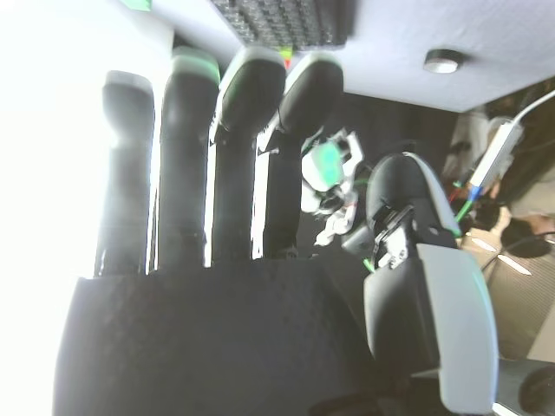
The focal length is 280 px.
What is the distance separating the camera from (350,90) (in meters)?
0.693

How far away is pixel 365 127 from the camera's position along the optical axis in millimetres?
790

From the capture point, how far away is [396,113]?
2.556ft
